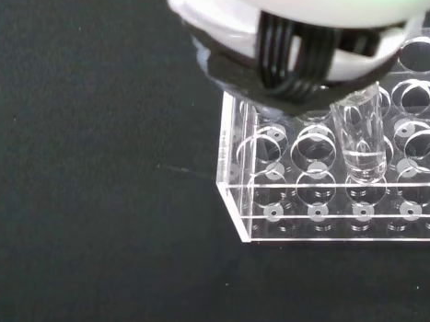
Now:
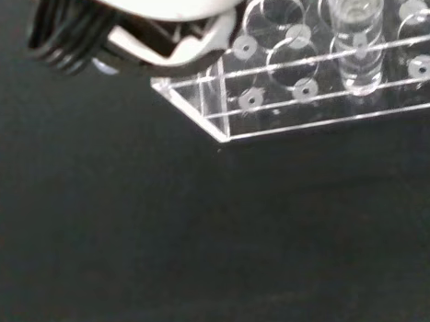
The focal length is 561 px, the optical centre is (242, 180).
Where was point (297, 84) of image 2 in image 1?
[314, 204]
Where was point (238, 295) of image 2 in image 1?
out of view
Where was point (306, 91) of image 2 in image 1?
[318, 212]
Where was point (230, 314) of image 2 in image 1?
out of view
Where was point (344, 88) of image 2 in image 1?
[350, 213]
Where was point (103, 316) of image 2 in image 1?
out of view
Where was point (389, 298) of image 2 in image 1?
out of view
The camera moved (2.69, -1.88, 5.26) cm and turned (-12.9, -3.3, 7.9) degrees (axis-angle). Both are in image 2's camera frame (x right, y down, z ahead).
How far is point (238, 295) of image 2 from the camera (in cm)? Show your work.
Same point in image 1: out of view, so can't triangulate
Estimated depth ≈ 24.1 cm
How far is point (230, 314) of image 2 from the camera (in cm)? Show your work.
Same point in image 1: out of view, so can't triangulate
Estimated depth ≈ 24.1 cm
